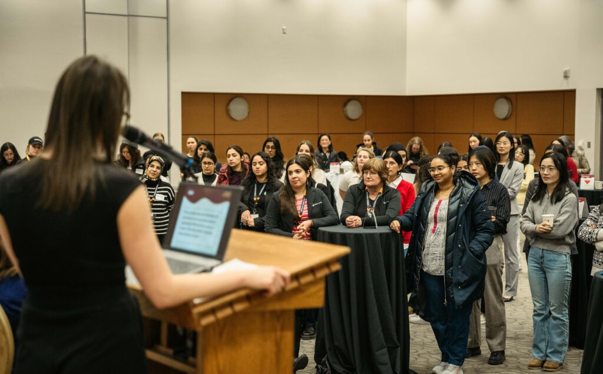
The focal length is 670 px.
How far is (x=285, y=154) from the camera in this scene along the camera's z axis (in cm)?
1514

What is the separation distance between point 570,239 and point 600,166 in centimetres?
817

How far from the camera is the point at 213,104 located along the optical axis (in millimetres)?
14133

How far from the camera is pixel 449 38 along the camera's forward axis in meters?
14.3

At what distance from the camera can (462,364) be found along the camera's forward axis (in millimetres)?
4949

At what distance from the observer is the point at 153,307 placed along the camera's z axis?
81.7 inches

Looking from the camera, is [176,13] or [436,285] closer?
[436,285]

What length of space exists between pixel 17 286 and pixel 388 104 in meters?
14.0

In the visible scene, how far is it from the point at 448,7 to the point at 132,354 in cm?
1368

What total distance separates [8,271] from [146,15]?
10318 millimetres

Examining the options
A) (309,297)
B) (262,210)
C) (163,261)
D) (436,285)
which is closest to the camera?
(163,261)

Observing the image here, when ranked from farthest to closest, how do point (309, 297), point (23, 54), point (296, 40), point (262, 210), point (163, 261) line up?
point (296, 40), point (23, 54), point (262, 210), point (309, 297), point (163, 261)

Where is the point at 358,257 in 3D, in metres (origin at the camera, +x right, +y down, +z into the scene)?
(0.39, 0.49, 4.56)

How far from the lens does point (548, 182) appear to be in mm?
5047

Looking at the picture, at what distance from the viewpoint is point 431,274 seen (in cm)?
482

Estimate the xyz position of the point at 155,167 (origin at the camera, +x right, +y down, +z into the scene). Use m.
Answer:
(-1.42, -0.19, 6.45)

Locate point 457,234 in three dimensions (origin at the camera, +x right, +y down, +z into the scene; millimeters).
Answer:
(1096, 332, 4668)

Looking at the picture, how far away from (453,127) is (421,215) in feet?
37.1

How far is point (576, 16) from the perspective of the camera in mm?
12188

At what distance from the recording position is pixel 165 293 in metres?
1.79

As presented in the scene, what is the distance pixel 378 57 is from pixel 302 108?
2062 mm

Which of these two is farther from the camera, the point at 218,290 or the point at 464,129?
the point at 464,129
